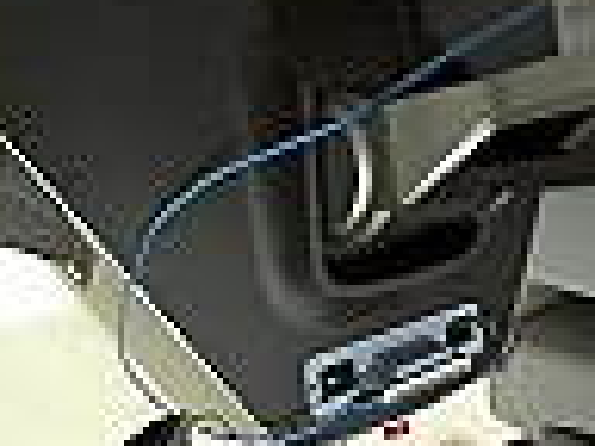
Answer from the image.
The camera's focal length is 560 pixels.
Operator: Is the surface at (x=9, y=15) less than 0.2 metres out from the lens? (yes/no)
Robot: no
Operator: Is the surface at (x=492, y=182) less than 0.2 metres out from the lens? (yes/no)
Robot: no
Operator: Is the surface at (x=27, y=114) less than 0.6 metres out from the lens? (yes/no)
Robot: yes
Operator: Is the surface at (x=542, y=399) less than 2 metres out from the lens? (yes/no)
Robot: yes
Operator: Is the surface at (x=393, y=306) less than 0.36 metres out from the lens? (yes/no)
Robot: no
Operator: Is the surface at (x=27, y=34) less than 0.23 metres out from the lens? (yes/no)
Robot: no
Operator: how far away is the surface at (x=492, y=182) from the surface at (x=393, y=306)
In meters, please. Round it.
Robot: 0.20
Operator: How far apart, point to point, are the surface at (x=542, y=399) and the surface at (x=9, y=65) (meters)? Round it.
Robot: 1.11
